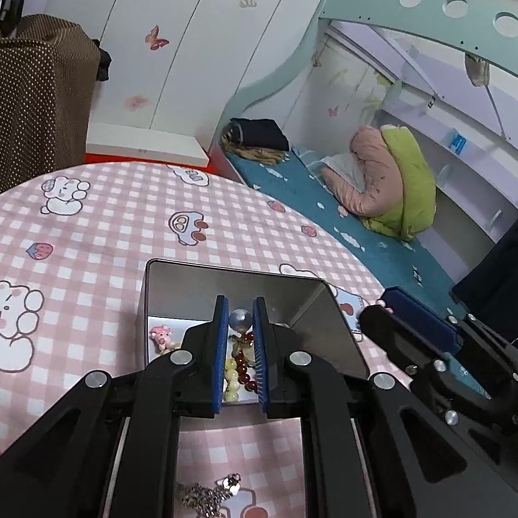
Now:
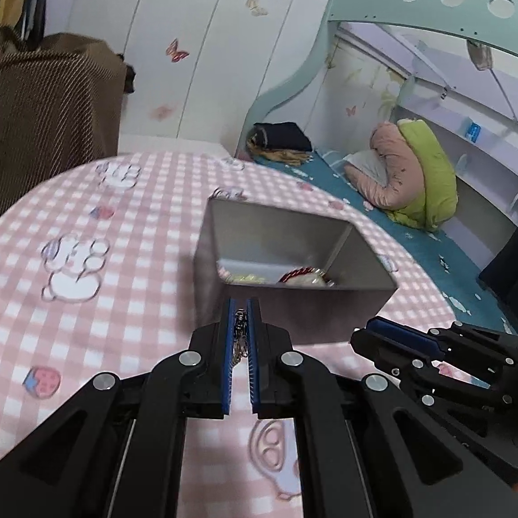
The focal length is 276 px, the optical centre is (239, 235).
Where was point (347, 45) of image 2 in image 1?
[336, 44]
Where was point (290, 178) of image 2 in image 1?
[261, 196]
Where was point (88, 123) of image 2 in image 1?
[50, 117]
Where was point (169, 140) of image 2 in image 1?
[140, 132]
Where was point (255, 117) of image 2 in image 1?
[232, 111]
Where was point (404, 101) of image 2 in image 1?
[389, 106]
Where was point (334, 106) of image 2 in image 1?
[316, 106]
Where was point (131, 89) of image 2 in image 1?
[105, 77]
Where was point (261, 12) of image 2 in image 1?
[249, 3]
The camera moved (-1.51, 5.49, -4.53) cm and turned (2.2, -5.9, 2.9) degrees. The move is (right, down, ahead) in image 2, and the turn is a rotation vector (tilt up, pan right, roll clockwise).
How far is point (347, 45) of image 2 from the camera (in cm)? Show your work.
In image 1: (336, 44)
Lens distortion: too large to triangulate
Depth ≈ 135.2 cm
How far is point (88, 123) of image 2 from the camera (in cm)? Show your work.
In image 1: (50, 117)
Lens distortion: too large to triangulate
Depth ≈ 61.5 cm
